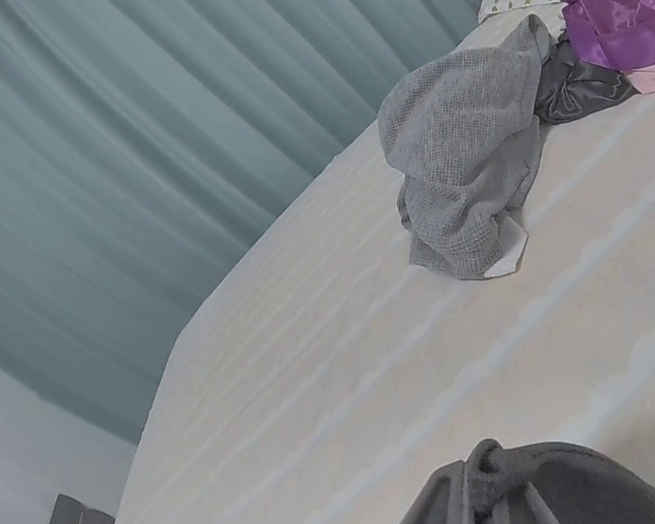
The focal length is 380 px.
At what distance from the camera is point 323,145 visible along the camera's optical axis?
58.70 inches

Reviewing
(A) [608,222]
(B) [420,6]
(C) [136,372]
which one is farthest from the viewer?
(C) [136,372]

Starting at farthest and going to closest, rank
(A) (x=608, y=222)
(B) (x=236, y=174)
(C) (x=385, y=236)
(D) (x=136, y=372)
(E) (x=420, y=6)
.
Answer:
(D) (x=136, y=372) → (B) (x=236, y=174) → (E) (x=420, y=6) → (C) (x=385, y=236) → (A) (x=608, y=222)

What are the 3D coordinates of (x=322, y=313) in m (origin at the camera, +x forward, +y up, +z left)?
(0.474, -0.063, 0.007)

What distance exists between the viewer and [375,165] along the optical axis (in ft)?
2.420

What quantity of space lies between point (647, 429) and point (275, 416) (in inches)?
14.45

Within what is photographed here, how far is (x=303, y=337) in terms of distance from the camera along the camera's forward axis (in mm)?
479

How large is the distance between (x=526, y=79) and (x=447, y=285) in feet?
0.707

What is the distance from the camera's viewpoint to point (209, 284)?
1755 mm

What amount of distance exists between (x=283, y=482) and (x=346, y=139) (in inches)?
52.87

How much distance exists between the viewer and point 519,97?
30.5 centimetres

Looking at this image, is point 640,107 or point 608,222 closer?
point 608,222

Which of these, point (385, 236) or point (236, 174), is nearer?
point (385, 236)

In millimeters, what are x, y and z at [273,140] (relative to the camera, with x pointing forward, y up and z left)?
(1483, 463, 224)

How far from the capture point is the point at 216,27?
1288 mm

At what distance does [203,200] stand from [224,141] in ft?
0.843

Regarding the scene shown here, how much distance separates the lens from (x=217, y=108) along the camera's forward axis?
1.426 metres

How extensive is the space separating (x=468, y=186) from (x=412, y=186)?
0.064 metres

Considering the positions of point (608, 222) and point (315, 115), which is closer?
point (608, 222)

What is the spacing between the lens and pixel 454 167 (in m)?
0.273

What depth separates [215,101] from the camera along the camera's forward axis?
1.415 metres

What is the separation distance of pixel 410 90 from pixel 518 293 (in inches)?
8.75

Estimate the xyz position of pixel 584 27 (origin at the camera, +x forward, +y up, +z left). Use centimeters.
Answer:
(25.8, 22.7, -21.9)
